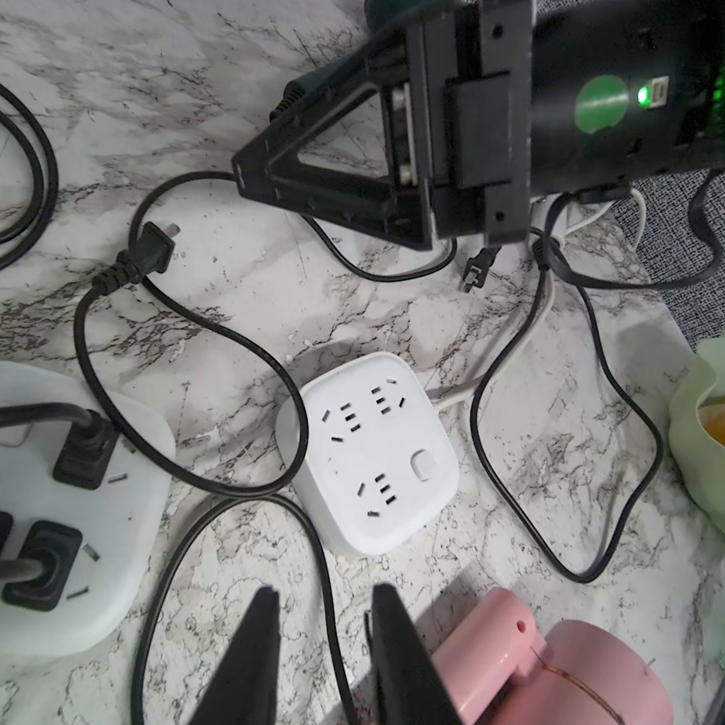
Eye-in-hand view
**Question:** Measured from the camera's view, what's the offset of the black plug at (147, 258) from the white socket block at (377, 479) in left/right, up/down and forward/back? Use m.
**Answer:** left 0.125 metres, then up 0.113 metres, then back 0.002 metres

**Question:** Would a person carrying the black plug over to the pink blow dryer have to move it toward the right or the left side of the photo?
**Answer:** right

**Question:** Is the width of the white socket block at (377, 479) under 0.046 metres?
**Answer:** no

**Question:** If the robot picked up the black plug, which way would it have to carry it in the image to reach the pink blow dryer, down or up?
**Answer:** down

